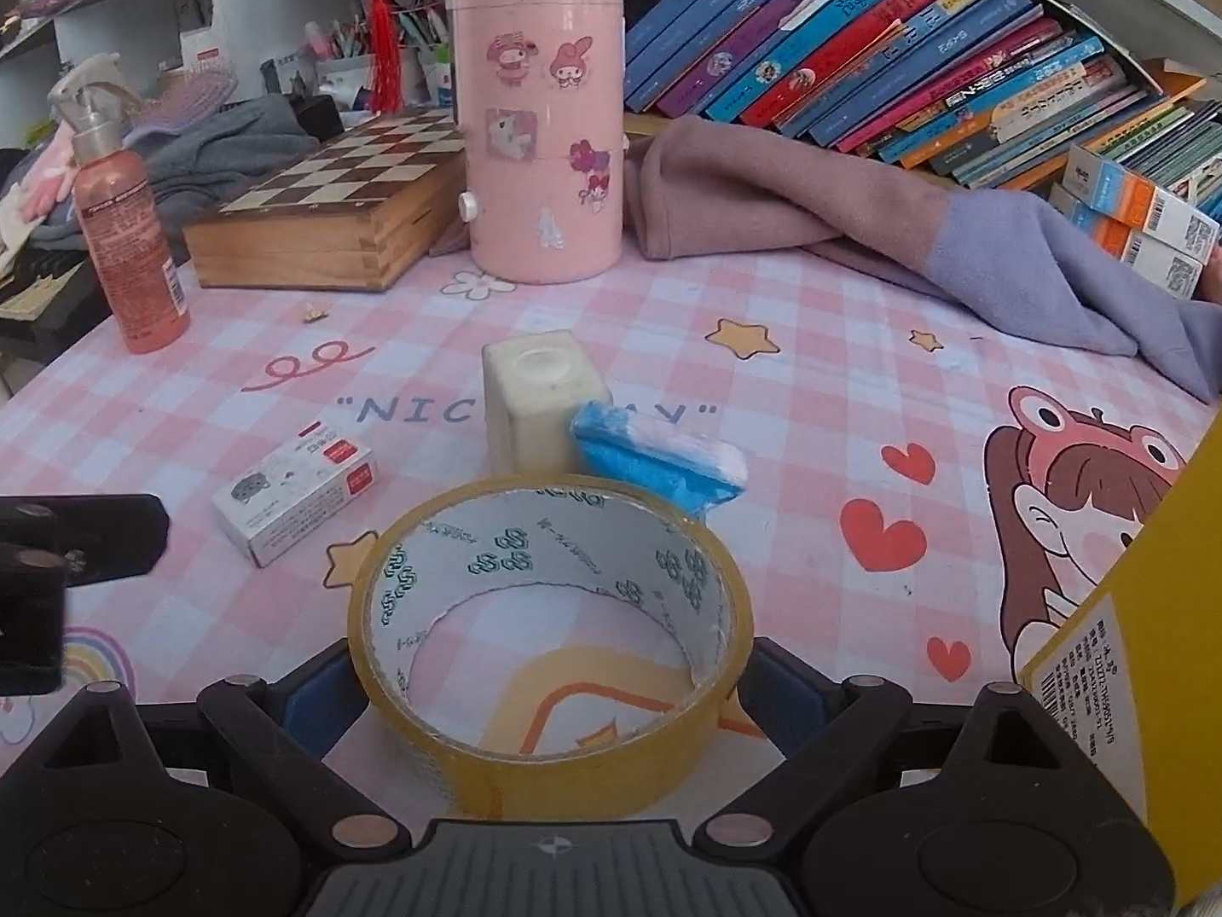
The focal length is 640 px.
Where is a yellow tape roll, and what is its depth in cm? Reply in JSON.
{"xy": [503, 532], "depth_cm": 15.9}
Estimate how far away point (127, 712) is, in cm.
6.9
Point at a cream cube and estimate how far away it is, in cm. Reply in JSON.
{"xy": [536, 379], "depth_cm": 17.7}
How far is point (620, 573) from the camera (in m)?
0.17
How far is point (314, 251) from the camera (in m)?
0.31
